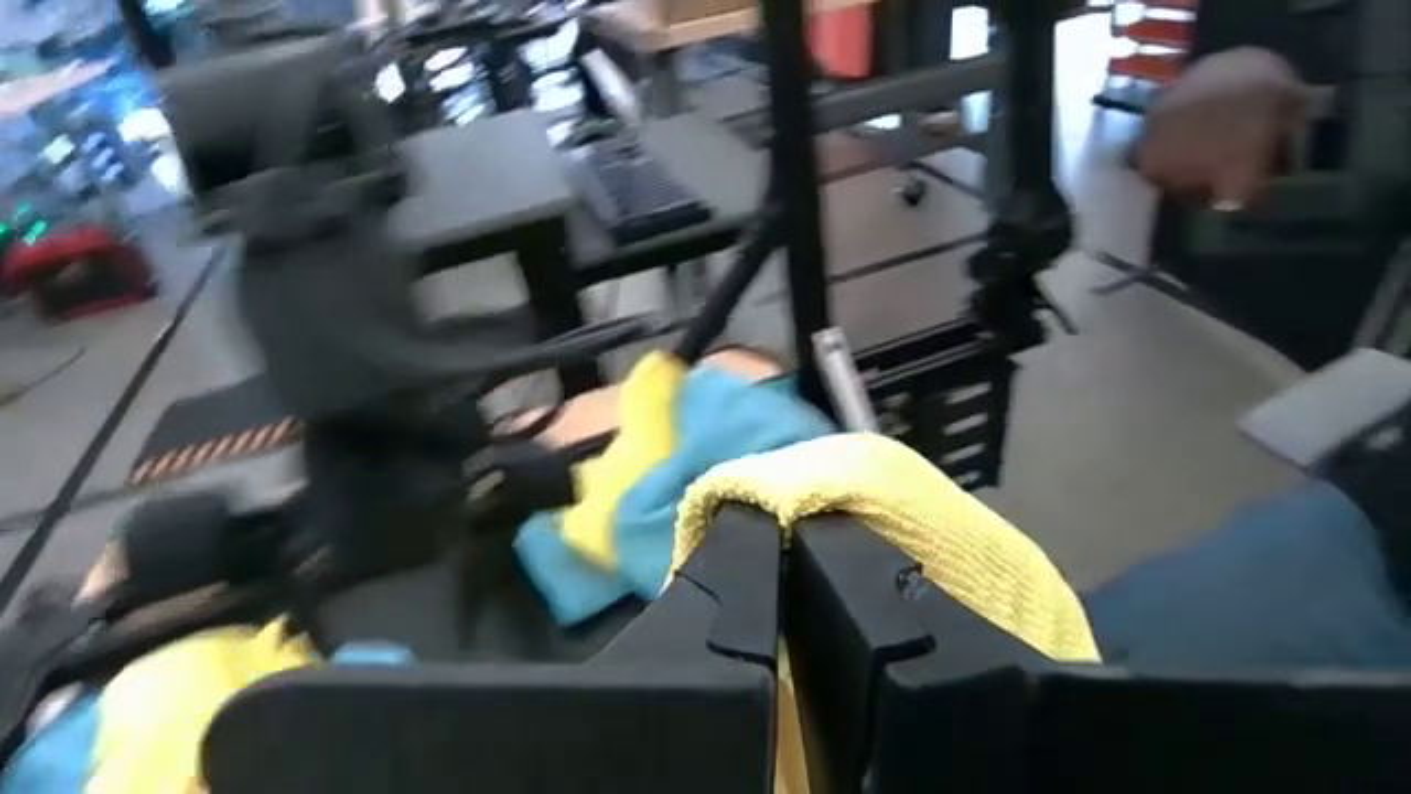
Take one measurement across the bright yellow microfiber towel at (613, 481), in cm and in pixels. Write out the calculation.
True span ≈ 18.2 cm
Opposite edges: (580, 552), (673, 357)
Span in pixels = sqrt((673 - 580)^2 + (552 - 357)^2) = 216 px
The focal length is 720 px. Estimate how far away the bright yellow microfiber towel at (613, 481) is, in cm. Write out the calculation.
Depth = focal length * true span / span in pixels = 720 * 18.2 / 216 = 60.7 cm
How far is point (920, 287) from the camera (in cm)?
256.5
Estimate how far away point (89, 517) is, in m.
2.05
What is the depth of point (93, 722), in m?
0.52
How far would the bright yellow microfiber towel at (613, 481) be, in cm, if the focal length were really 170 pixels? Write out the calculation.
Depth = focal length * true span / span in pixels = 170 * 18.2 / 216 = 14.3 cm
